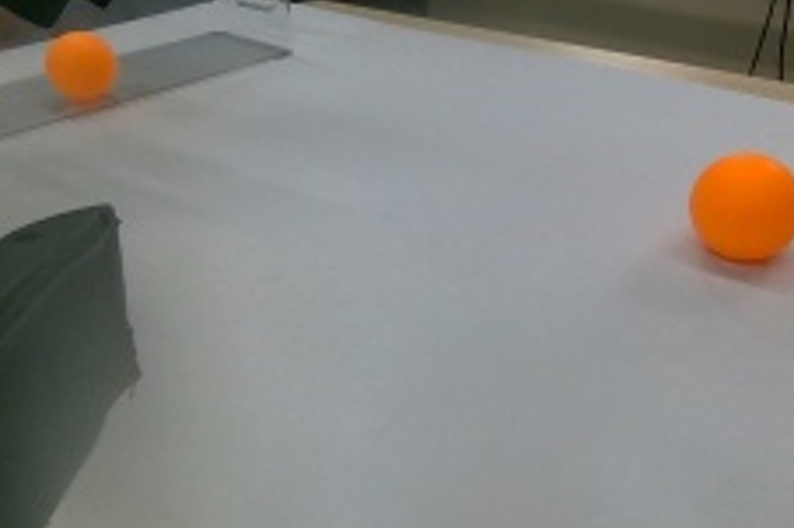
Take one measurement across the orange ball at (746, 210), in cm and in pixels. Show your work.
True size ~ 3.9 cm
Opposite edges: (746, 152), (746, 260)
Size in pixels = 260 - 152 = 108 px
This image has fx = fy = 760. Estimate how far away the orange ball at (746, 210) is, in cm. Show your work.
Depth = focal length * true size / size in pixels = 760 * 3.9 / 108 = 27.4 cm
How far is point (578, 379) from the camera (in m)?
0.230
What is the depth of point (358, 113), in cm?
43.6
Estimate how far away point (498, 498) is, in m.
0.191
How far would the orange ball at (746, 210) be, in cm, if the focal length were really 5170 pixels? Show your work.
Depth = focal length * true size / size in pixels = 5170 * 3.9 / 108 = 186.7 cm
